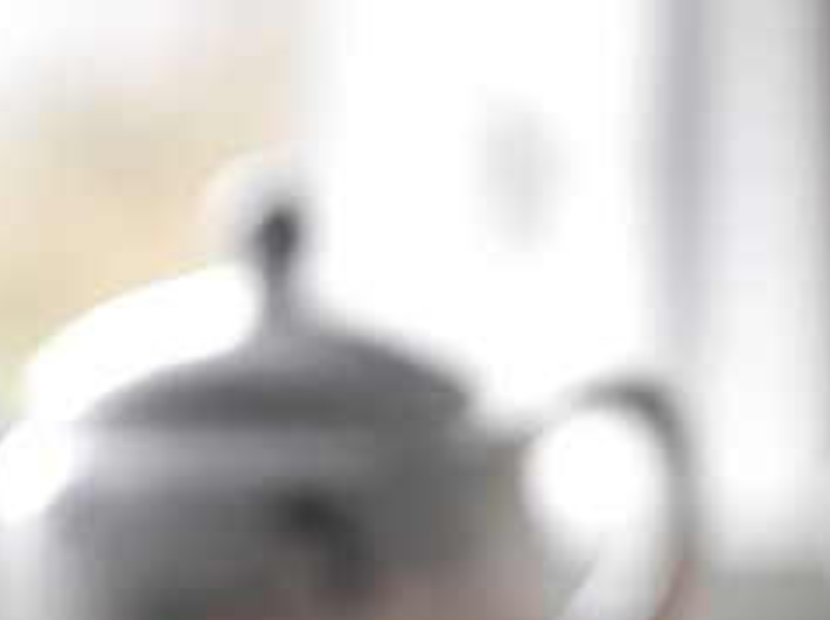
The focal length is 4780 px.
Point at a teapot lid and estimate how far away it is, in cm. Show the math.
Location: (267, 352)
Edges: (54, 341), (464, 390)
Apparent size = √((464 - 54)² + (390 - 341)²) = 413 px
Physical size ≈ 9.3 cm
Distance = focal length × physical size / apparent size = 4780 × 9.3 / 413 = 107.6 cm
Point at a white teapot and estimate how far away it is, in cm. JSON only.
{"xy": [253, 565], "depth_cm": 105.7}
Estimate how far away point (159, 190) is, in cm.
151.2
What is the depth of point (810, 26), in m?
1.57
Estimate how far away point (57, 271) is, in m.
1.49
